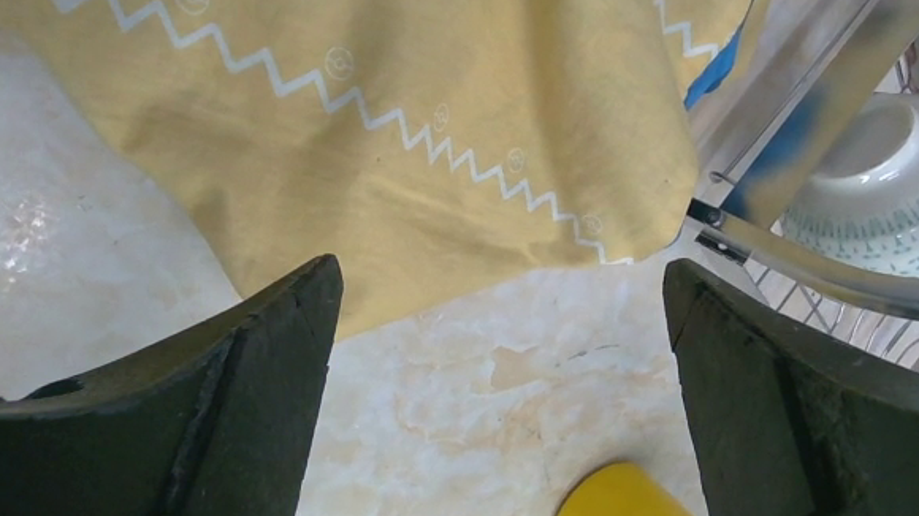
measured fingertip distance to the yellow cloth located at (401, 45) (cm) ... 10.8
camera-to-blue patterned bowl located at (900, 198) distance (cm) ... 26.2
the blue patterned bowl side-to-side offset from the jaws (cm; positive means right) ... +17.0
